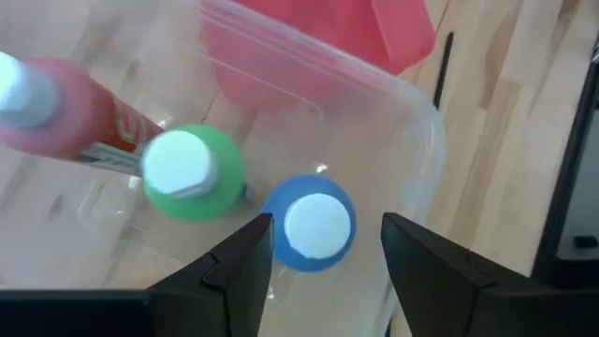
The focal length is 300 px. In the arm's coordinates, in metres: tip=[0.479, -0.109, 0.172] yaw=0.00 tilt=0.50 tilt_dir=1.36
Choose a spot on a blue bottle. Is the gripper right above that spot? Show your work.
Blue bottle: at (309, 225)
Going straight down, the gripper lands at: (322, 223)
Offset right in the picture ≈ -0.005 m
Offset up in the picture ≈ -0.001 m
Picture right, in the arm's axes = (cos(yaw), sin(yaw)) = (cos(0.00), sin(0.00)) = (1.000, 0.000)
Picture up, in the arm's axes = (-sin(yaw), cos(yaw)) = (0.000, 1.000)
Move = offset right × picture right + offset up × picture up = -0.005 × (1.000, 0.000) + (-0.001) × (0.000, 1.000) = (-0.005, -0.001) m
Goal = tip + move = (0.479, -0.109) + (-0.005, -0.001) = (0.474, -0.110) m
Distance to move = √((-0.005)² + (-0.001)²) = 0.005 m
Lined up (within 0.02 m)? 0.005 < 0.02, so yes
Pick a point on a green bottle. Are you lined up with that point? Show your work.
Green bottle: at (192, 173)
Going straight down, the gripper lands at: (322, 223)
Offset right in the picture ≈ -0.053 m
Offset up in the picture ≈ 0.020 m
Picture right, in the arm's axes = (cos(yaw), sin(yaw)) = (cos(0.00), sin(0.00)) = (1.000, 0.000)
Picture up, in the arm's axes = (-sin(yaw), cos(yaw)) = (0.000, 1.000)
Move = offset right × picture right + offset up × picture up = -0.053 × (1.000, 0.000) + 0.020 × (0.000, 1.000) = (-0.053, 0.020) m
Goal = tip + move = (0.479, -0.109) + (-0.053, 0.020) = (0.426, -0.089) m
Distance to move = √((-0.053)² + 0.020²) = 0.057 m
Lined up (within 0.02 m)? 0.057 ≥ 0.02, so no
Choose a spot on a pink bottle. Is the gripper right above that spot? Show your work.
Pink bottle: at (65, 107)
Going straight down, the gripper lands at: (322, 223)
Offset right in the picture ≈ -0.118 m
Offset up in the picture ≈ 0.053 m
Picture right, in the arm's axes = (cos(yaw), sin(yaw)) = (cos(0.00), sin(0.00)) = (1.000, 0.000)
Picture up, in the arm's axes = (-sin(yaw), cos(yaw)) = (0.000, 1.000)
Move = offset right × picture right + offset up × picture up = -0.118 × (1.000, 0.000) + 0.053 × (0.000, 1.000) = (-0.118, 0.053) m
Goal = tip + move = (0.479, -0.109) + (-0.118, 0.053) = (0.361, -0.056) m
Distance to move = √((-0.118)² + 0.053²) = 0.129 m
Lined up (within 0.02 m)? 0.129 ≥ 0.02, so no
